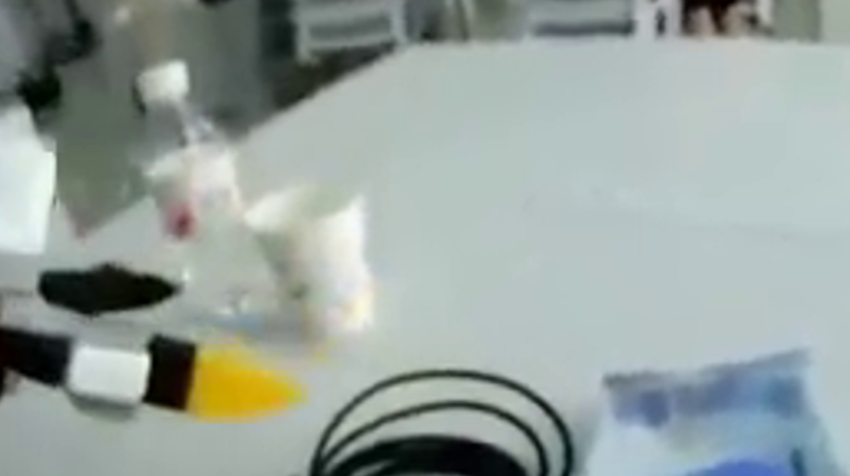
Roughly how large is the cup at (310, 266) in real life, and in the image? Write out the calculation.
Real size ≈ 9.7 cm
Edge pixels: (301, 186), (319, 337)
Size in pixels = √((319 - 301)² + (337 - 186)²) = 152 px
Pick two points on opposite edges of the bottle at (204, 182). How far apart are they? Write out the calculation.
Real size ≈ 5.7 cm
Edge pixels: (155, 200), (236, 172)
Size in pixels = √((236 - 155)² + (200 - 172)²) = 86 px
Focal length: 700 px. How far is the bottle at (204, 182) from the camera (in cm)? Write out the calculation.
Distance = focal length × real size / size in pixels = 700 × 5.7 / 86 = 46.4 cm
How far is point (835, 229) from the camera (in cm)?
41.0
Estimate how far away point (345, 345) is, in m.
0.421
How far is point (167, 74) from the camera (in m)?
0.414
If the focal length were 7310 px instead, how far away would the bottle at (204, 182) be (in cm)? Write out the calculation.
Distance = focal length × real size / size in pixels = 7310 × 5.7 / 86 = 484.5 cm
